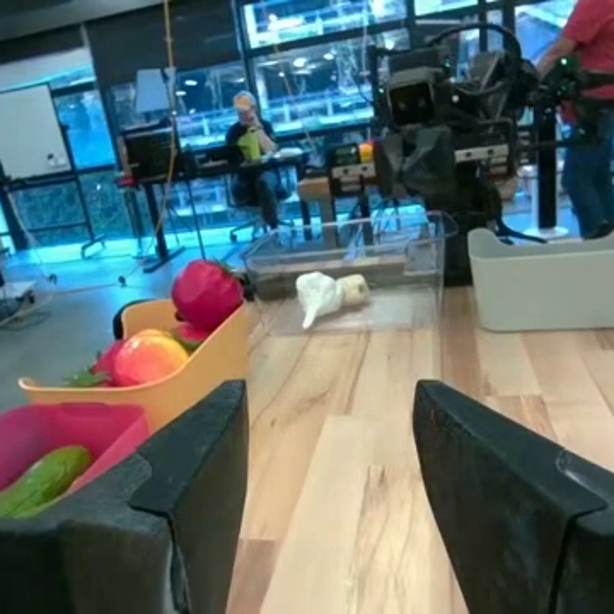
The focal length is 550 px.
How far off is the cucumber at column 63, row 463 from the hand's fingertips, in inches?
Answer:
13.1 inches
